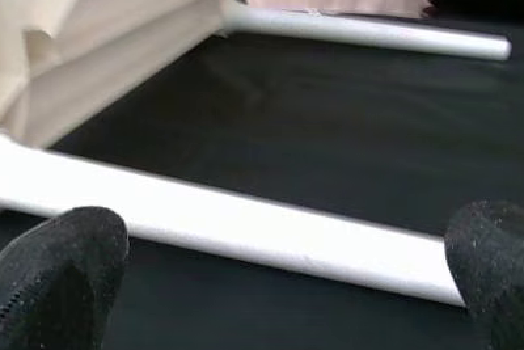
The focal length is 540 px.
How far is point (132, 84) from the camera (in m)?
0.496
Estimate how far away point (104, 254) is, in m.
0.089
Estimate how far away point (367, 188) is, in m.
0.360
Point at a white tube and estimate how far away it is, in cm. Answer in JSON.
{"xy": [368, 32], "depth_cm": 63.3}
